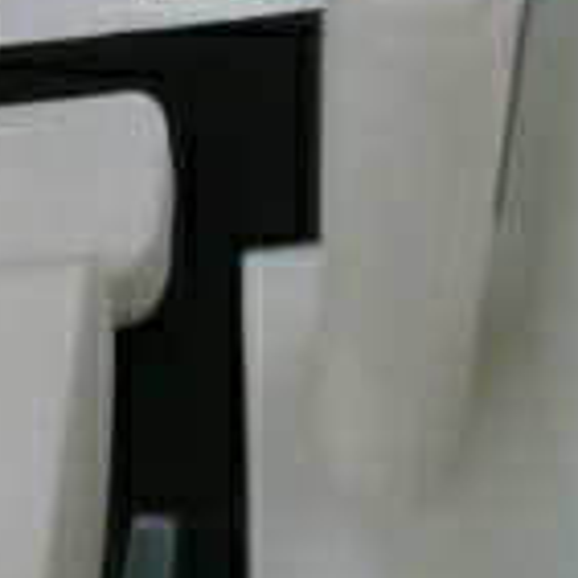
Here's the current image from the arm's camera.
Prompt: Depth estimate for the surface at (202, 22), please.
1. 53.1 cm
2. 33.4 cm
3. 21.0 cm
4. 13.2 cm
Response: 3

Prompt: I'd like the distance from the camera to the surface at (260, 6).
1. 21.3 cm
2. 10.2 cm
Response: 1

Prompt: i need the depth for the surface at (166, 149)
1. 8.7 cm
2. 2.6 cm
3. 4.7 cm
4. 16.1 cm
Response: 4

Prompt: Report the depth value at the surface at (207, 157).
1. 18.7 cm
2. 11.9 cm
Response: 1

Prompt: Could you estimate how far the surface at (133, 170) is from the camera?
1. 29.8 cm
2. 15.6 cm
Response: 2

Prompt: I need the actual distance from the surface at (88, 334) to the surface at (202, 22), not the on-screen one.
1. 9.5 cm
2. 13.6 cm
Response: 1

